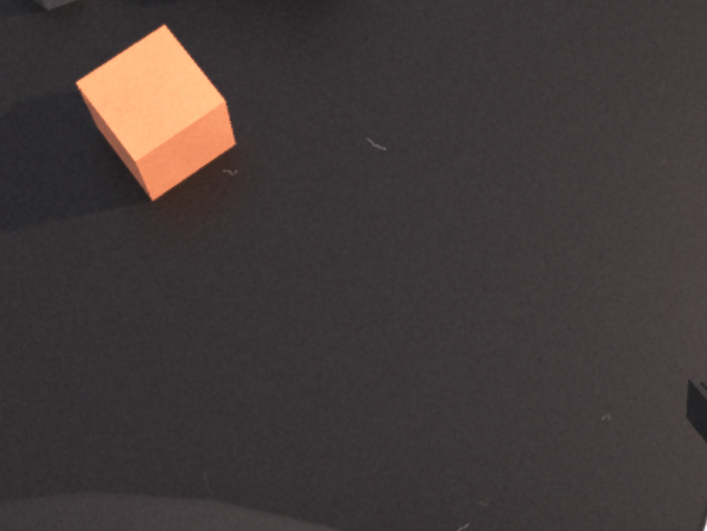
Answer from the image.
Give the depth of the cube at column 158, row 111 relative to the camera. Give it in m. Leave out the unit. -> 0.257
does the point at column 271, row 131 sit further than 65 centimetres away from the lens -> no
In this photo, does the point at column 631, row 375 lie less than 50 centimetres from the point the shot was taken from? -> yes
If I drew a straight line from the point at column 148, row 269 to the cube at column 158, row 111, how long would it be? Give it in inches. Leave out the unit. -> 1.4
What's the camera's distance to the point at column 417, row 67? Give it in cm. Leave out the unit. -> 28.5
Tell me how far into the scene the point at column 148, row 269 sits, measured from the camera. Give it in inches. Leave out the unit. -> 10.6
